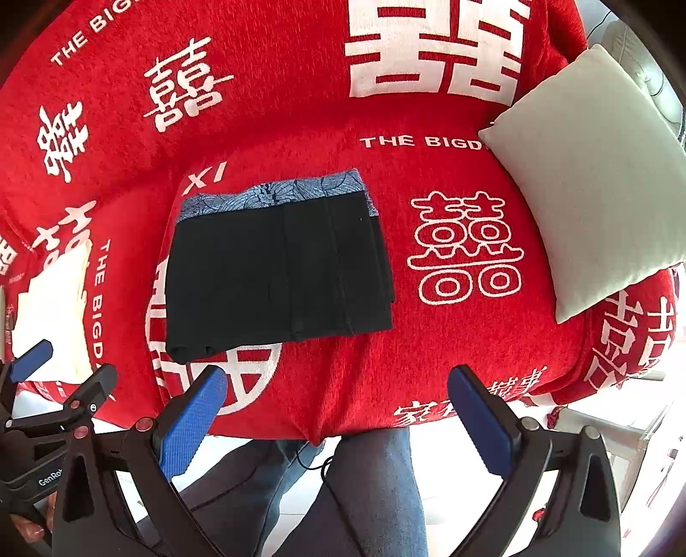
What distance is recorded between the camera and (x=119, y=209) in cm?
43.9

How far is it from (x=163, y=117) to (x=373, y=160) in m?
0.390

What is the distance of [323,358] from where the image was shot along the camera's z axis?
33.4cm

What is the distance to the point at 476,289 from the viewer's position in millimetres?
336

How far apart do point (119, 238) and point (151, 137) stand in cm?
22.5

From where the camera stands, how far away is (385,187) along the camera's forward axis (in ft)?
1.252

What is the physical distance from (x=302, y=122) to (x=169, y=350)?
42.9 centimetres

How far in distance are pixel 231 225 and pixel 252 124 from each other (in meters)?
0.236

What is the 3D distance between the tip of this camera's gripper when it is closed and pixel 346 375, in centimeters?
21.3

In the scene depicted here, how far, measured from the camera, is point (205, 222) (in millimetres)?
301

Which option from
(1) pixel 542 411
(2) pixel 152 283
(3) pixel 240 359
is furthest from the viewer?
(1) pixel 542 411

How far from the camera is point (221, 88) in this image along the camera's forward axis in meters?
0.303

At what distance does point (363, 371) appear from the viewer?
329 millimetres

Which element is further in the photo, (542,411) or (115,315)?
(542,411)

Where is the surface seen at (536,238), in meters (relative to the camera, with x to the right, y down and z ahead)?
(0.334, -0.090, 0.346)

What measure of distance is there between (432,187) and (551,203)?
0.202m

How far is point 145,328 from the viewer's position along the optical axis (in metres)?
0.386

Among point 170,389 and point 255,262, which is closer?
point 255,262

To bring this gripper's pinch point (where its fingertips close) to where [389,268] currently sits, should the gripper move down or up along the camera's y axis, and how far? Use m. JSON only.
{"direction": "up", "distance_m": 0.063}

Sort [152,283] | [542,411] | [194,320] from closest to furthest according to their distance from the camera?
[194,320], [152,283], [542,411]

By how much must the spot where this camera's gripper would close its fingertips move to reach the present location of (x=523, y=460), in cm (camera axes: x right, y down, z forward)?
(5.2, 1.1, -8.0)

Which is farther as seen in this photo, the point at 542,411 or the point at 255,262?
the point at 542,411

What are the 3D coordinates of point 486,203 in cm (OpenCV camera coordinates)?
(24.3, -14.4, 36.5)

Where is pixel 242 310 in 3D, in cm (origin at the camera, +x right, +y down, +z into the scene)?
(-10.6, 2.1, 28.3)

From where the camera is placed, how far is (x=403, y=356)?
1.088ft

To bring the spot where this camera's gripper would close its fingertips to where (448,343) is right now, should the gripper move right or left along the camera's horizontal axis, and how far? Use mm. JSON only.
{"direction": "right", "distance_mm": 148}

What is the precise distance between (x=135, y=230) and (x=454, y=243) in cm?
59.8
